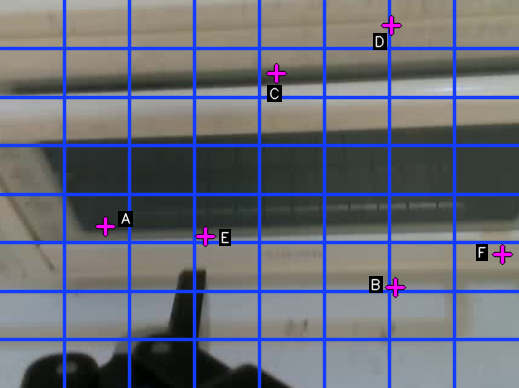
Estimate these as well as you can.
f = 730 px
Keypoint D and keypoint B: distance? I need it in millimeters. 294mm.
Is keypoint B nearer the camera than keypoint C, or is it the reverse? Keypoint C.
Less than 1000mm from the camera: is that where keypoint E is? Yes.
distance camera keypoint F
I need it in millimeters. 580mm.
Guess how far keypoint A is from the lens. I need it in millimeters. 575mm.
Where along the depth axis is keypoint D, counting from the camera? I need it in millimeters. 366mm.
